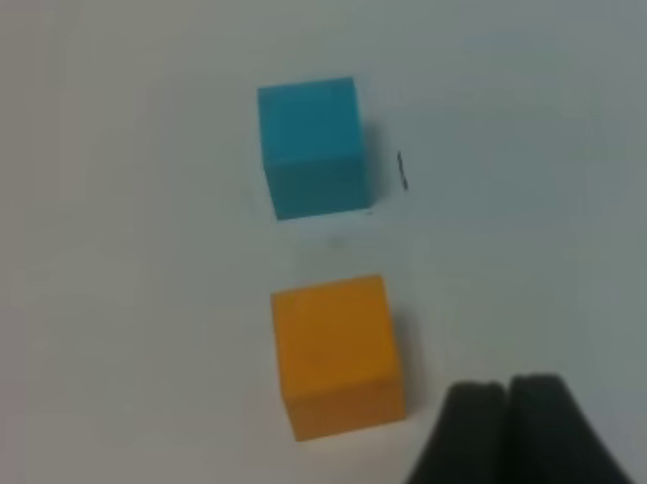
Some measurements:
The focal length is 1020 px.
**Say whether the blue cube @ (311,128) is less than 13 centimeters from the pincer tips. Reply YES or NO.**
NO

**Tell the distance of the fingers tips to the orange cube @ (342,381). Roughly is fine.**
23 centimeters

